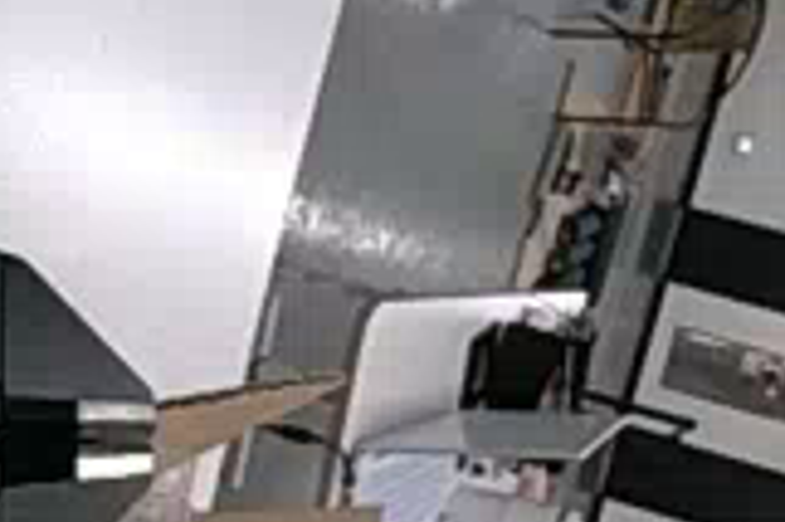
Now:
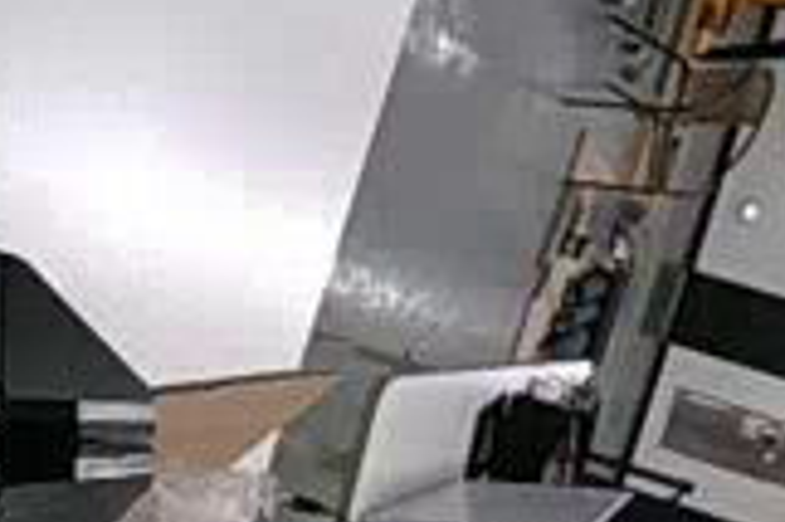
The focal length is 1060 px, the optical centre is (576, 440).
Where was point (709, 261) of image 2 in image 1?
[705, 195]
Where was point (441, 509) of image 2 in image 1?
[437, 437]
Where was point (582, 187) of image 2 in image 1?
[573, 121]
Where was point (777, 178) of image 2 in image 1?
[772, 106]
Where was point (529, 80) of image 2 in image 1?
[513, 11]
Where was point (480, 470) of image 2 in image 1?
[475, 400]
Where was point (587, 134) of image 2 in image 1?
[575, 66]
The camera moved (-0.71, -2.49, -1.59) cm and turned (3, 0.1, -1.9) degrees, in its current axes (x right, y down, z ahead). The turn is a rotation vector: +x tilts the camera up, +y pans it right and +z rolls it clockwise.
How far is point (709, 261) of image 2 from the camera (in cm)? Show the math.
Same point in image 1: (705, 195)
Lens distortion: small
With the camera's turn undone = (705, 195) rotated by (-3, -0.1, 1.9) degrees = (709, 257)
Parallax in y = 257 - 261 = -4 px, too small to triangulate
Estimated depth ≈ 1071.6 cm
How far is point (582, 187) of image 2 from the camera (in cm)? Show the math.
Same point in image 1: (573, 121)
Lens distortion: small
With the camera's turn undone = (573, 121) rotated by (-3, -0.1, 1.9) degrees = (581, 181)
Parallax in y = 181 - 187 = -6 px, too small to triangulate
Estimated depth ≈ 477.7 cm
